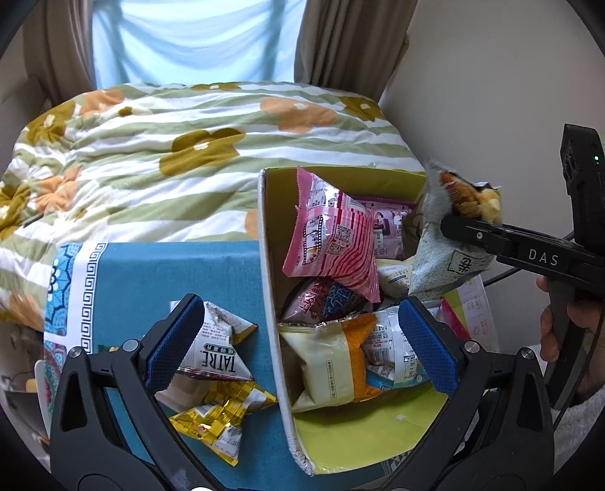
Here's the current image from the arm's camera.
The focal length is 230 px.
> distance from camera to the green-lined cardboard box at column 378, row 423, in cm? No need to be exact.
About 21 cm
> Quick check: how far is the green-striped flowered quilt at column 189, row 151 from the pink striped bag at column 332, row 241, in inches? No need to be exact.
About 27 in
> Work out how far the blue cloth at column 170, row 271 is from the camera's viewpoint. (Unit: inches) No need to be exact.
About 12 in
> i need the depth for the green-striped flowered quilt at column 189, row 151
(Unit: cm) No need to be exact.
About 68 cm
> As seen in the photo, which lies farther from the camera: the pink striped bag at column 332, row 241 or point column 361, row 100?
Point column 361, row 100
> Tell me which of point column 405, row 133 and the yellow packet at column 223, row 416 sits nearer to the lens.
The yellow packet at column 223, row 416
